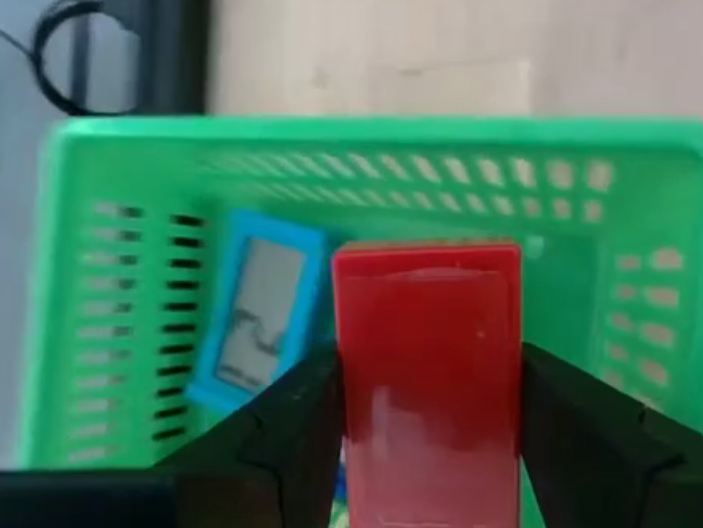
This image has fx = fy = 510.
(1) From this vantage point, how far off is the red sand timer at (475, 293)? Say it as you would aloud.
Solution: red sand timer not found
(2) How far is pixel (179, 122) from pixel (667, 78)? Say it as you would aloud.
Solution: five inches
(3) closer one? pixel (73, 319) / pixel (431, 367)
Solution: pixel (431, 367)
(4) Is a green tray visible? True or false?
Solution: true
